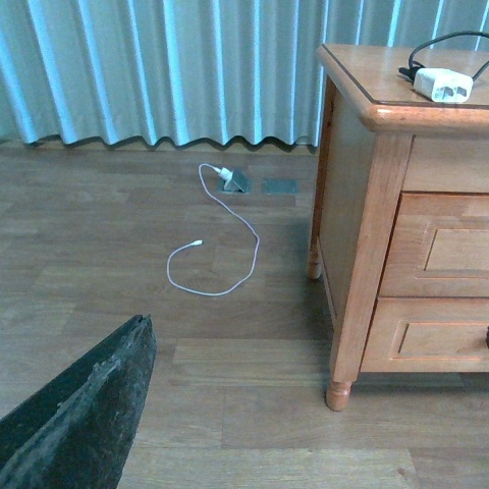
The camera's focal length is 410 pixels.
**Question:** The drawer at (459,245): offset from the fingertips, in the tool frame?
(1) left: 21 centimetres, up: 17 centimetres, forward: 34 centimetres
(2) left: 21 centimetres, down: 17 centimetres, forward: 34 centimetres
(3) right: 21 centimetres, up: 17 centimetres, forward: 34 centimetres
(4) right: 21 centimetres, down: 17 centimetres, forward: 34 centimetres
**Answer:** (4) right: 21 centimetres, down: 17 centimetres, forward: 34 centimetres

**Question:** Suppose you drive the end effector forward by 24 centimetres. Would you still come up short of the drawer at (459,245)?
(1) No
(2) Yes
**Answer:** (2) Yes

